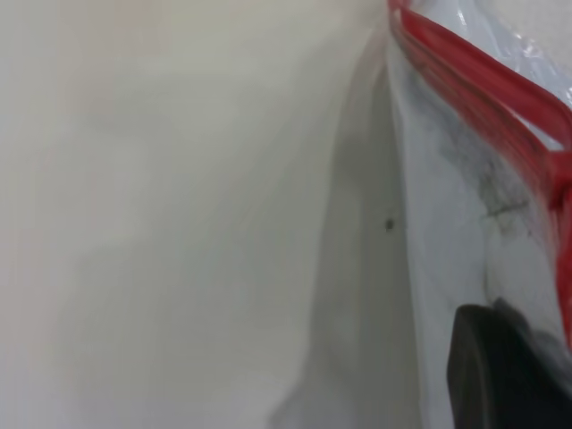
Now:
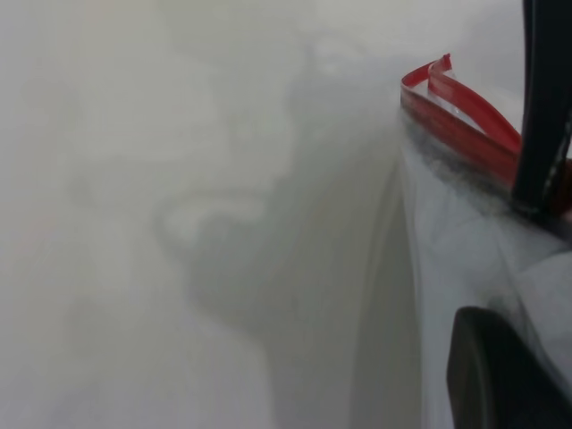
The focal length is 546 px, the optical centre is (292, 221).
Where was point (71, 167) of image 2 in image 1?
out of view
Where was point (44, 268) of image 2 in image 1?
[87, 26]
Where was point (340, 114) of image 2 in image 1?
out of view
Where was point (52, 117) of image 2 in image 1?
out of view
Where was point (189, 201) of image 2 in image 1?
out of view
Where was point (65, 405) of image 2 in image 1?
[122, 135]
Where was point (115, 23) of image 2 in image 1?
out of view
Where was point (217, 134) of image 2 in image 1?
out of view
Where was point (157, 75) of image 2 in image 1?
out of view
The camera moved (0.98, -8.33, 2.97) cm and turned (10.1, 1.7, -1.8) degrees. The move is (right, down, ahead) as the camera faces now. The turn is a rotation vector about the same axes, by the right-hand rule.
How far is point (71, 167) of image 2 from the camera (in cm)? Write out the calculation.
Match in image 1: out of view, so can't triangulate
Depth ≈ 33.3 cm
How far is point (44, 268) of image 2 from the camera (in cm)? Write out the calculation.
Match in image 1: (87, 26)
Lens distortion: small
Corrected for the turn = (87, 26) rotated by (-10.1, -1.7, 1.8) degrees = (83, 121)
Shift in y = 121 - 268 = -147 px
Pixels from centre = 121 - 221 = -100 px
Depth = (focal length * move down - pixels from centre * move ahead) / shift = (546 * (-8.33) - (-100) * 2.97) / (-147) = (-4548.18 - (-297)) / (-147) = -4251.18 / (-147) = 28.9 cm
